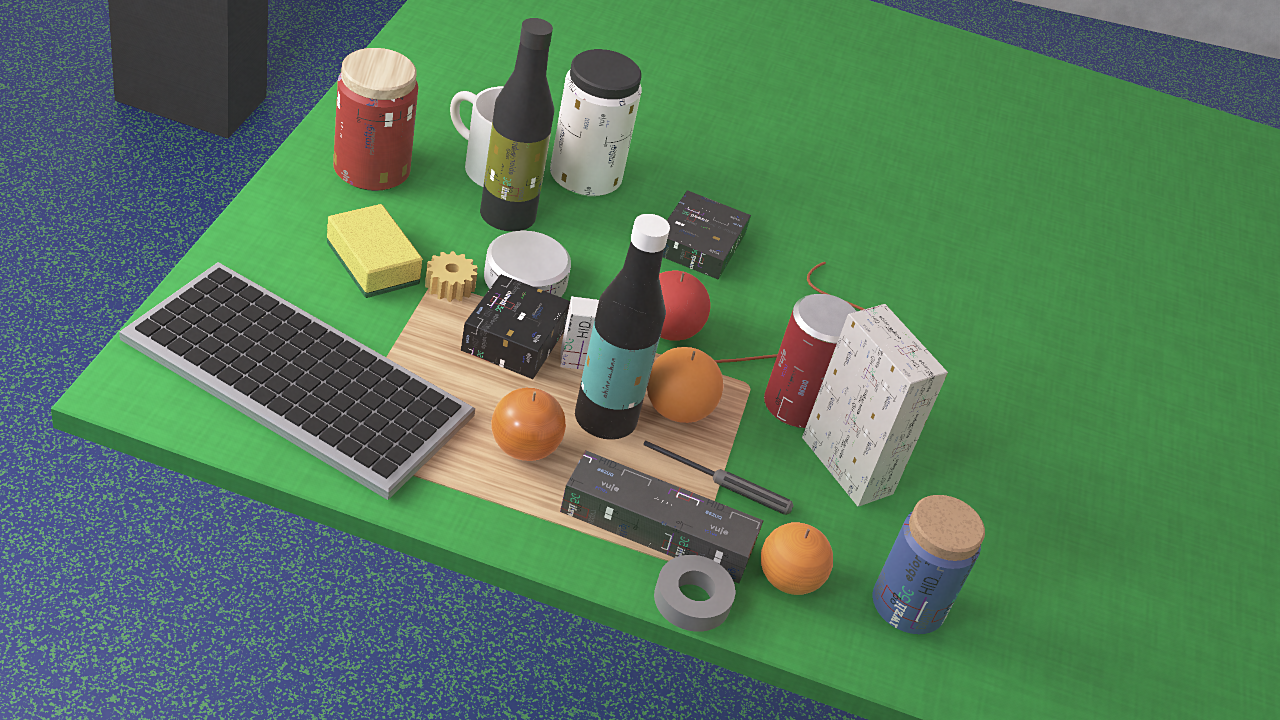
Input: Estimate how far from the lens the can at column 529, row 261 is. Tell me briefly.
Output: Around 151 cm.
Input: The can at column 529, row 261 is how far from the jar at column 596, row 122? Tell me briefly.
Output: Around 18 cm.
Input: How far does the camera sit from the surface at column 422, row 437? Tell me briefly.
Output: About 134 cm from the camera.
